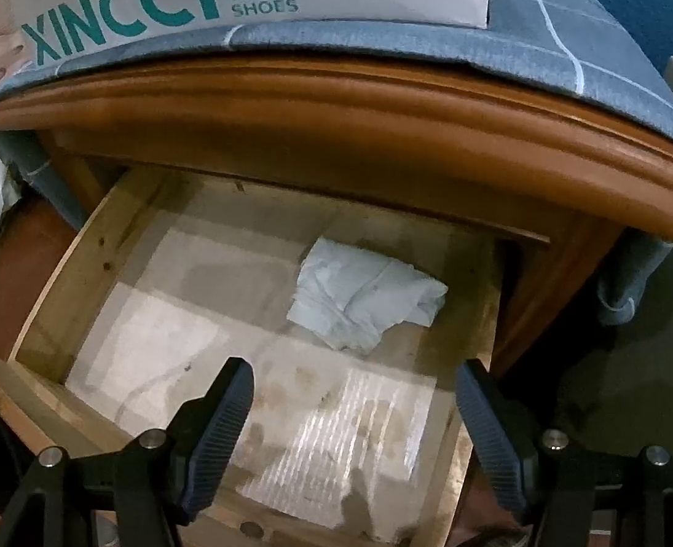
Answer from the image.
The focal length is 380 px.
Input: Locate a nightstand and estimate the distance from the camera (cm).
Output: (x=360, y=126), 11 cm
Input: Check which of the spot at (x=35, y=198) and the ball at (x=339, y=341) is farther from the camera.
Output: I can't spot any ball.
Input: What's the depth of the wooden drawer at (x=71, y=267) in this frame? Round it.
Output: ~29 cm
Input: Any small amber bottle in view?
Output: Nope
